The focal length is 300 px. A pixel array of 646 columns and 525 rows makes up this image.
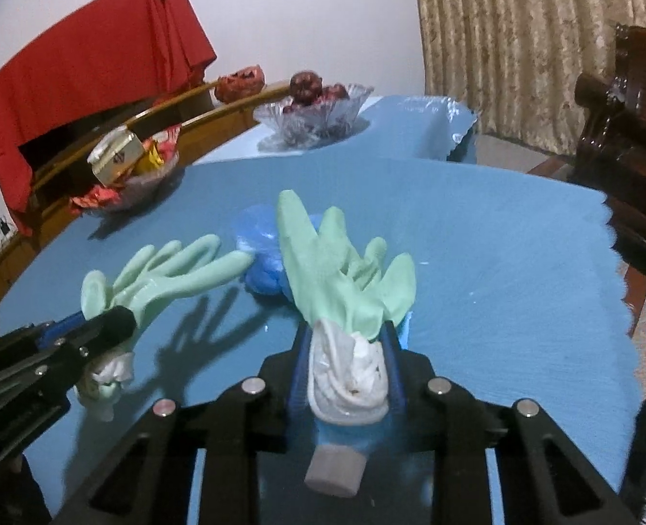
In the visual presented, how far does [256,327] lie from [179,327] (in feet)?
0.28

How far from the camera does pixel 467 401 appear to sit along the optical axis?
0.223ft

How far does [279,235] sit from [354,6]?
2136mm

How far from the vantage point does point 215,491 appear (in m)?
0.04

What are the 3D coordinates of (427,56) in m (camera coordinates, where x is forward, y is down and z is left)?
(1.878, -1.680, -0.813)

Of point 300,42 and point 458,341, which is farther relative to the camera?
point 300,42

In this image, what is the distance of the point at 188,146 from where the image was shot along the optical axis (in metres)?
1.12

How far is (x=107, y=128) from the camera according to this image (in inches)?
38.52

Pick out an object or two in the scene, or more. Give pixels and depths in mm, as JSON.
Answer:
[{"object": "tube", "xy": [336, 469], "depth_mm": 121}]

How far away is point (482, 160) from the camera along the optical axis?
58.22 inches

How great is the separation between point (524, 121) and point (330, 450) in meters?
2.19

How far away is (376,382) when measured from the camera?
0.09 m

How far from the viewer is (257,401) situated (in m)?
0.07

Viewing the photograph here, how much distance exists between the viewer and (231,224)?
1.257 feet

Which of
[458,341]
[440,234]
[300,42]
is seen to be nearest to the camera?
[458,341]

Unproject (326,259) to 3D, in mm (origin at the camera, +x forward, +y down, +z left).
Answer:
(150, -2, -2)

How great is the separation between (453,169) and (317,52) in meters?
1.71

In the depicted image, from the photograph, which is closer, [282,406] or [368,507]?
[282,406]
